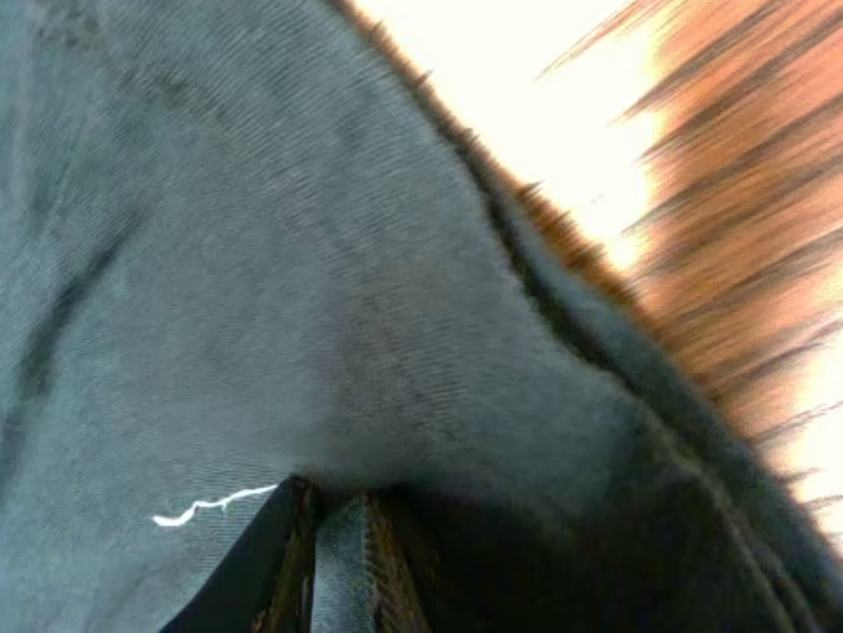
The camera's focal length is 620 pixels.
Gripper-to-cloth located at (140, 278) alignment offset, please. [cm] Write numbers in words.
=> Three centimetres left, then three centimetres up
